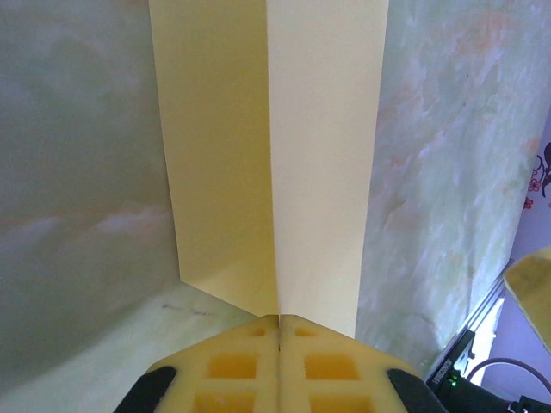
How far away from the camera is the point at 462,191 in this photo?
0.911ft

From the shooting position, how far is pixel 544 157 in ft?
1.678

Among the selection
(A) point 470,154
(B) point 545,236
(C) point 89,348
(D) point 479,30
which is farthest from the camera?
(B) point 545,236

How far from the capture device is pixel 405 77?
0.168 meters

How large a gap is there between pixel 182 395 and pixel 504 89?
1.120 feet

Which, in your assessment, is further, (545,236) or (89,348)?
(545,236)

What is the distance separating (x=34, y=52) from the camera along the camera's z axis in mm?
66

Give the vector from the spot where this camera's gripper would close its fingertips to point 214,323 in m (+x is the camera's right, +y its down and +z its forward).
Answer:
(-0.022, 0.011, 0.023)

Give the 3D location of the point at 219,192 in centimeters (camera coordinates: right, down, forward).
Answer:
(-1.4, -0.4, 8.6)

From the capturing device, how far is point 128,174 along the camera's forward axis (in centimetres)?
8.4

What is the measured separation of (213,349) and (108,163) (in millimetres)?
50

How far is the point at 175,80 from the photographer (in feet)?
0.266

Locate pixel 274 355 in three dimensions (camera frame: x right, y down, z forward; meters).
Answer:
(0.000, 0.030, 0.069)

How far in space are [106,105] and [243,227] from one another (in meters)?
0.043

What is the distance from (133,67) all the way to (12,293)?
0.189ft

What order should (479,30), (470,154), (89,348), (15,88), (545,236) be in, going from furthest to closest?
(545,236) → (470,154) → (479,30) → (89,348) → (15,88)

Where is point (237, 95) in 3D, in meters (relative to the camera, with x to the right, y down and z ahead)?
(-0.009, -0.025, 0.077)

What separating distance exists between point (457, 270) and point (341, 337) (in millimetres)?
305

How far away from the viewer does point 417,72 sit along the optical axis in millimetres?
175

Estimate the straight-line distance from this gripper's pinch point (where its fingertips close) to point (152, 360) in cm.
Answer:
4.4

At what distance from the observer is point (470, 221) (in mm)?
318

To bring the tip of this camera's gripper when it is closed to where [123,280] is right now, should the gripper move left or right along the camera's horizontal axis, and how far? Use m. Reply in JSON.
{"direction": "left", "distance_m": 0.042}

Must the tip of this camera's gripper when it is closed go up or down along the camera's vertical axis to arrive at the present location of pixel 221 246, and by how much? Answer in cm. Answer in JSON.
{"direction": "up", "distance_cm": 1.9}

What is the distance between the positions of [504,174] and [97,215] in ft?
1.350

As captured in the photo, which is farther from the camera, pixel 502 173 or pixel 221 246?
pixel 502 173

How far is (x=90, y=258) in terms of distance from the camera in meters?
0.083

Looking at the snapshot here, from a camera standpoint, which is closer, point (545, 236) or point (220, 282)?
point (220, 282)
